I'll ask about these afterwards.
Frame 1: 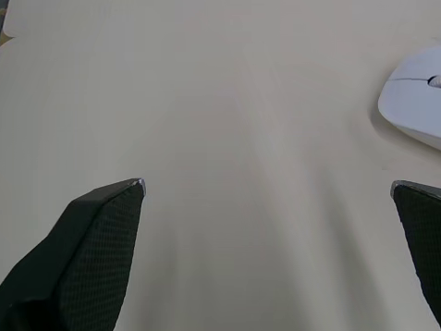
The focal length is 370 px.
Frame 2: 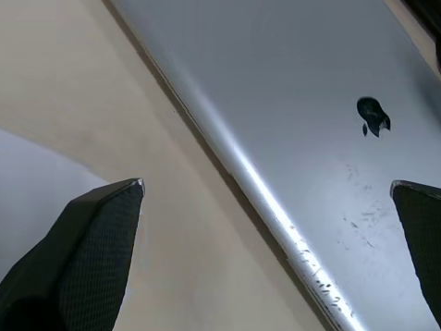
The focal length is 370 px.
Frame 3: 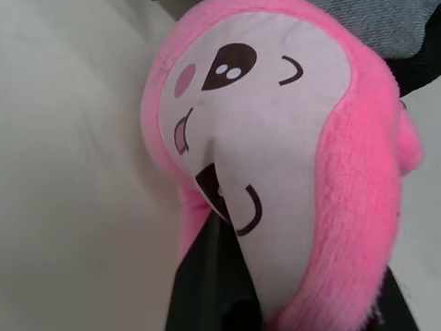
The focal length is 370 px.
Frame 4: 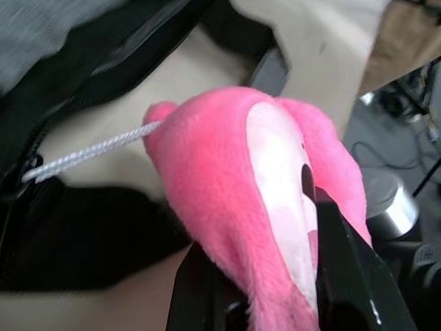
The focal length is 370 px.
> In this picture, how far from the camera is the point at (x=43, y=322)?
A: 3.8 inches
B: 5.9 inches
A: 3.8 inches
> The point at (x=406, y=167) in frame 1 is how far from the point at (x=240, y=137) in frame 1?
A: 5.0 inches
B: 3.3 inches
B: 3.3 inches
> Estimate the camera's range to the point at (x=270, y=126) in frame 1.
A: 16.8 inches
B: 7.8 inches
B: 7.8 inches
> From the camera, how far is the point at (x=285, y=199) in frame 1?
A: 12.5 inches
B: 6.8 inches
B: 6.8 inches
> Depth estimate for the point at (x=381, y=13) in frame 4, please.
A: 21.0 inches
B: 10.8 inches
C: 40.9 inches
B: 10.8 inches
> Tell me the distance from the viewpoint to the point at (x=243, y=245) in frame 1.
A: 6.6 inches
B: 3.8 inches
A: 6.6 inches
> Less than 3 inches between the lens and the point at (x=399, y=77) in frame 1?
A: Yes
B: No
B: No
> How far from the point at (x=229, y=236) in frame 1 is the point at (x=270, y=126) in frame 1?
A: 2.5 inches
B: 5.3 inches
A: 2.5 inches
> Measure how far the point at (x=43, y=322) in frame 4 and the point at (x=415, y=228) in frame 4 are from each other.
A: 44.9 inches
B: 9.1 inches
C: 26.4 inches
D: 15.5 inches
D: 15.5 inches
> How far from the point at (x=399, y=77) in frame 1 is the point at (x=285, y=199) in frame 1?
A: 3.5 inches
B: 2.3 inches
A: 3.5 inches
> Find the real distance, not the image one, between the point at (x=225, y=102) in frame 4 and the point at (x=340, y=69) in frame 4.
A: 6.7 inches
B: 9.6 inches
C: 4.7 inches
A: 6.7 inches
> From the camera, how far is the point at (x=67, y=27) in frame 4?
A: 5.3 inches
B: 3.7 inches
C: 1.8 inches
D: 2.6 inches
A: 5.3 inches
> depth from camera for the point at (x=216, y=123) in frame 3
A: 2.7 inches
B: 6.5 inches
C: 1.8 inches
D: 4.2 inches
A: 2.7 inches
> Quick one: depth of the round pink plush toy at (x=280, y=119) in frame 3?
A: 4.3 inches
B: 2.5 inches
B: 2.5 inches
